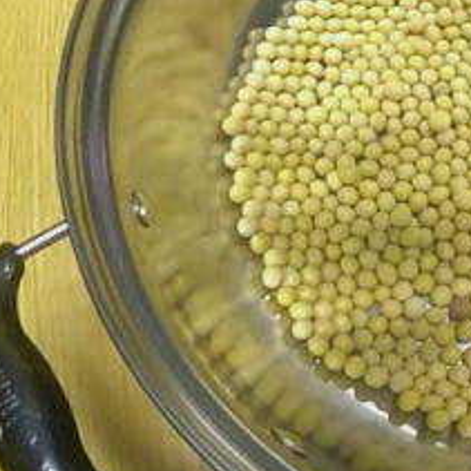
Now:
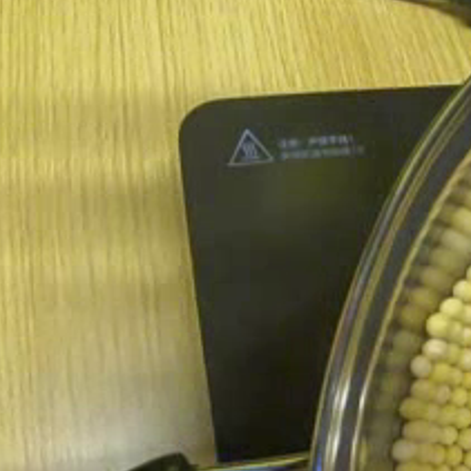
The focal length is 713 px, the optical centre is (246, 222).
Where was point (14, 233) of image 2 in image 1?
out of view
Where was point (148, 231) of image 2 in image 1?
out of view
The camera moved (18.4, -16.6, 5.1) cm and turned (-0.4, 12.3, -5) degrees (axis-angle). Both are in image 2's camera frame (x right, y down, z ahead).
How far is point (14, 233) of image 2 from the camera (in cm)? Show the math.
Match in image 1: out of view, so can't triangulate
Depth by eye ~ 23.4 cm
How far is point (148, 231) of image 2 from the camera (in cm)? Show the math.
Match in image 1: out of view, so can't triangulate
Depth by eye ~ 23.7 cm
